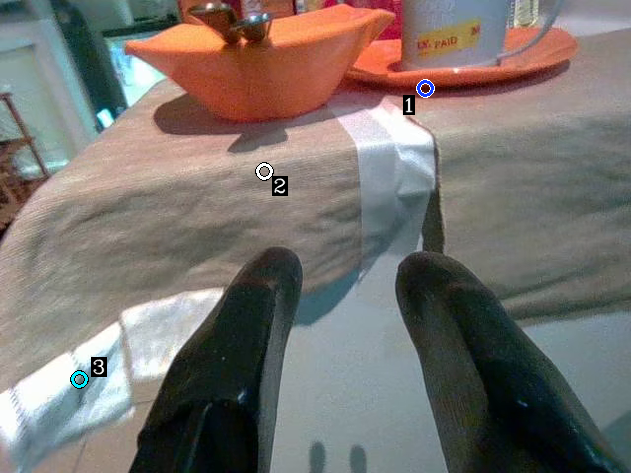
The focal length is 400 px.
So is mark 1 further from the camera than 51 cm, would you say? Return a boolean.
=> False
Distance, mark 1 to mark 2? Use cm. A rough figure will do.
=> 17 cm.
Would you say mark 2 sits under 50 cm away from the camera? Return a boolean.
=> True
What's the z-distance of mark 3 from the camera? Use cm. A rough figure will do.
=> 24 cm.
